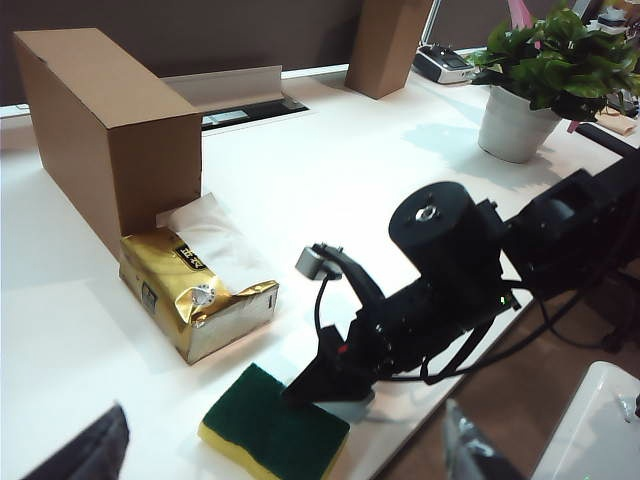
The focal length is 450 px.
- What is the depth value of the sponge near (272, 434)?
[a] 29.9 inches
[b] 14.2 inches
- [b]
- Distance of the cardboard box near (105, 129) from the lens?
[a] 15.3 inches
[b] 29.3 inches
- [a]
- Which one is closer to the lens, the table near (330, 190) or the spot at pixel (39, 285), in this image?
[a] the spot at pixel (39, 285)
[b] the table near (330, 190)
- [a]
- Using depth, how far is the tissue pack near (195, 301) from the spot at pixel (50, 379)?
[a] 5.3 inches
[b] 10.4 inches
- [a]
- I need the actual distance from the sponge near (272, 434) to the table near (330, 190), not the on-screen one.
[a] 9.5 inches
[b] 16.8 inches
- [b]
- How much distance separates the camera from the tissue pack near (195, 301)?
[a] 7.0 inches
[b] 16.1 inches
[c] 10.6 inches
[d] 24.5 inches
- [b]
- closer one? the spot at pixel (352, 77) / the spot at pixel (256, 37)
[a] the spot at pixel (352, 77)
[b] the spot at pixel (256, 37)
- [b]
- I'd like the distance from the camera to the spot at pixel (50, 379).
[a] 15.2 inches
[b] 28.9 inches
- [a]
